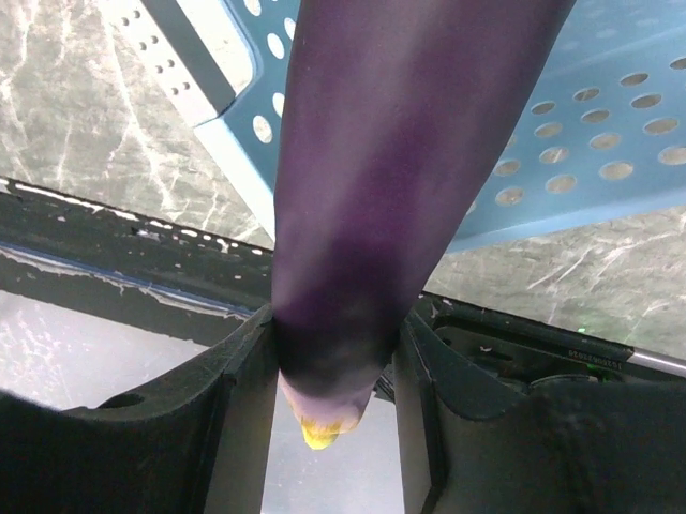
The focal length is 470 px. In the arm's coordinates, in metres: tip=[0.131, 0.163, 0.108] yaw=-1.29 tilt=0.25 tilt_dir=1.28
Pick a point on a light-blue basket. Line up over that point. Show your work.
Light-blue basket: at (661, 125)
Where the gripper would land: (340, 313)
Error right in the image ~ 0.087 m
Error up in the image ~ 0.051 m
Image right, in the arm's axes = (cos(yaw), sin(yaw)) = (cos(-1.29), sin(-1.29)) = (0.277, -0.961)
Image up, in the arm's axes = (-sin(yaw), cos(yaw)) = (0.961, 0.277)
Move = error right * image right + error up * image up = 0.087 * (0.277, -0.961) + 0.051 * (0.961, 0.277) = (0.073, -0.069) m
New position = tip + move = (0.131, 0.163) + (0.073, -0.069) = (0.204, 0.094) m
Length of the move = sqrt(0.073**2 + (-0.069)**2) = 0.100 m
Lined up already (within 0.02 m)? 0.100 >= 0.02, so no
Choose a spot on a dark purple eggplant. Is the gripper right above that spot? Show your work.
Dark purple eggplant: at (415, 70)
Where the gripper would land: (340, 313)
Error right in the image ~ 0.021 m
Error up in the image ~ 0.087 m
Image right, in the arm's axes = (cos(yaw), sin(yaw)) = (cos(-1.29), sin(-1.29)) = (0.277, -0.961)
Image up, in the arm's axes = (-sin(yaw), cos(yaw)) = (0.961, 0.277)
Move = error right * image right + error up * image up = 0.021 * (0.277, -0.961) + 0.087 * (0.961, 0.277) = (0.089, 0.004) m
New position = tip + move = (0.131, 0.163) + (0.089, 0.004) = (0.220, 0.167) m
Length of the move = sqrt(0.089**2 + 0.004**2) = 0.089 m
Lined up (within 0.02 m)? 0.089 >= 0.02, so no
